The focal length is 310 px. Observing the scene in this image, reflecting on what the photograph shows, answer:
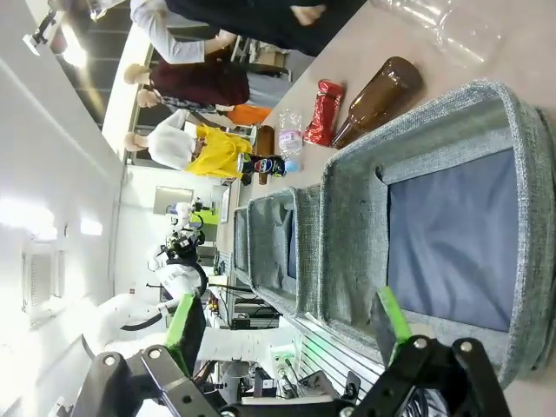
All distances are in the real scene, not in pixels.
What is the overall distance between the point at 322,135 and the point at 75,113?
3.71m

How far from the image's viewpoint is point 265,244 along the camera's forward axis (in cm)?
75.8

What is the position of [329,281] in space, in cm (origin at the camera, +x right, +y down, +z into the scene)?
(6.8, 8.8, 40.7)

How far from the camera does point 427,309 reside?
31.2 centimetres

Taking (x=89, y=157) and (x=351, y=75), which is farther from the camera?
(x=89, y=157)

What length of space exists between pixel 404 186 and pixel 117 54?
5441mm

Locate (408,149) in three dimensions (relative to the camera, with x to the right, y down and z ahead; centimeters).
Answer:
(15.0, -7.6, 33.4)

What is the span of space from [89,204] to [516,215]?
4.55 meters

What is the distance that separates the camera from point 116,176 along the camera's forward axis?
16.476 ft

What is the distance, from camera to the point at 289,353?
0.98m

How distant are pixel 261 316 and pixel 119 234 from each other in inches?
141.11

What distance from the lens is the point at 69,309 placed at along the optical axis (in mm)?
2952

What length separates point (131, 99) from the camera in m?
4.75

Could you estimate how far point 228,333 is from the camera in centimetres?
97.9

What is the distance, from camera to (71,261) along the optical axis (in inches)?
124.11

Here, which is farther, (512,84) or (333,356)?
(333,356)
